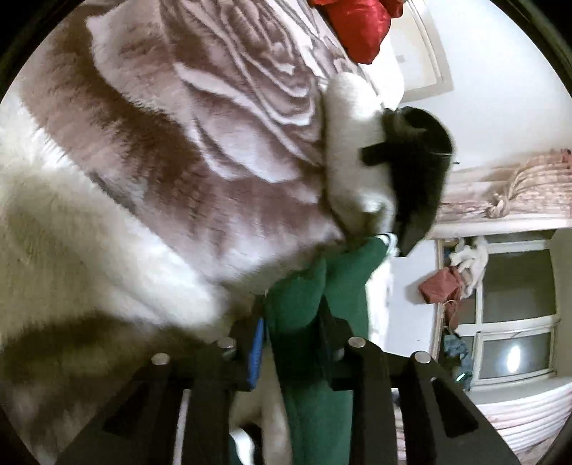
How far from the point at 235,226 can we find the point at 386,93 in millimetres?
1260

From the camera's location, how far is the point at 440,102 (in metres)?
1.005

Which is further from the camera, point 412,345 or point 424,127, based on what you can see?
point 412,345

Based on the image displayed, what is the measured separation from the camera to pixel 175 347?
0.106 meters

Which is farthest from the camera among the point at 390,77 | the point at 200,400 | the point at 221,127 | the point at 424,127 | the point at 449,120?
the point at 449,120

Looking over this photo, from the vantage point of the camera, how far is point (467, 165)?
132.7 cm

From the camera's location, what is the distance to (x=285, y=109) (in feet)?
0.662

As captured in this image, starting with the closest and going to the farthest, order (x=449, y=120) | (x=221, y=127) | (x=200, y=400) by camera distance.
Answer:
(x=200, y=400) < (x=221, y=127) < (x=449, y=120)

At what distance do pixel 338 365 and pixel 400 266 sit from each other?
1.625 meters

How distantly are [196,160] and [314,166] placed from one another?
158 millimetres

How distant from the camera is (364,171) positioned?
22.9 cm

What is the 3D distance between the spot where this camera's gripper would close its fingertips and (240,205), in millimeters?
69

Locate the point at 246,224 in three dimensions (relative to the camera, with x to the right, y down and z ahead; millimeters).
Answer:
(-26, -13, 147)

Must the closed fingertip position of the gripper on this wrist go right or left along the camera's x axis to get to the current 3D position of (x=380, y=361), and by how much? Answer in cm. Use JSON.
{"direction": "right", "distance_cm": 3.5}

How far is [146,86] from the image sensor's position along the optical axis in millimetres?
79

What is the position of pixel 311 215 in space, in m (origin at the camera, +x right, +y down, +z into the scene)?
(0.025, -0.029, 0.226)

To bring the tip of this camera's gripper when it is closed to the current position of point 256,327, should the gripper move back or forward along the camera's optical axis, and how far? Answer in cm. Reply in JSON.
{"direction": "back", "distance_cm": 3.4}

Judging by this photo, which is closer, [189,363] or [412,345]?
[189,363]

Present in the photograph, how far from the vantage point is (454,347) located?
103.0cm

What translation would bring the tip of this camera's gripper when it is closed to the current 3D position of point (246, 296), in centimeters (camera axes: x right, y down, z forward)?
(-2.7, 0.0, 1.3)

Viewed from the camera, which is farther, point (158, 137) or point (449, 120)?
point (449, 120)

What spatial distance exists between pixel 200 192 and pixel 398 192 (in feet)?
0.692

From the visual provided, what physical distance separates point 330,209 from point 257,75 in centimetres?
17.3

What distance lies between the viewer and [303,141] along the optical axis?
0.228 meters

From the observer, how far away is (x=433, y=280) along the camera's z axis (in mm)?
1181

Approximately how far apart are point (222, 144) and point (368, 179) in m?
0.164

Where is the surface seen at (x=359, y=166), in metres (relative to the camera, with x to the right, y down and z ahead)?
(0.083, -0.087, 0.231)
